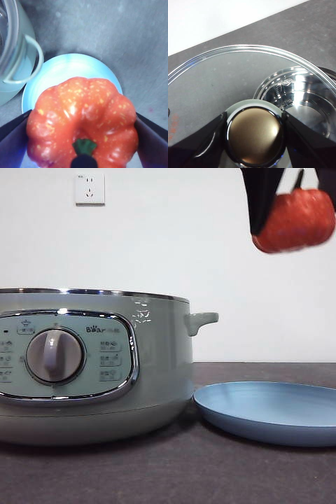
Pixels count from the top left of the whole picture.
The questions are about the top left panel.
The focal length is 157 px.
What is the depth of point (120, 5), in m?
0.369
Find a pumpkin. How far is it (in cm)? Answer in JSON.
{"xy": [82, 120], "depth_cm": 9.2}
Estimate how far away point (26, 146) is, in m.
0.109
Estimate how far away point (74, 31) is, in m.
0.351
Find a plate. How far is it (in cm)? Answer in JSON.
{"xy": [68, 68], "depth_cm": 33.7}
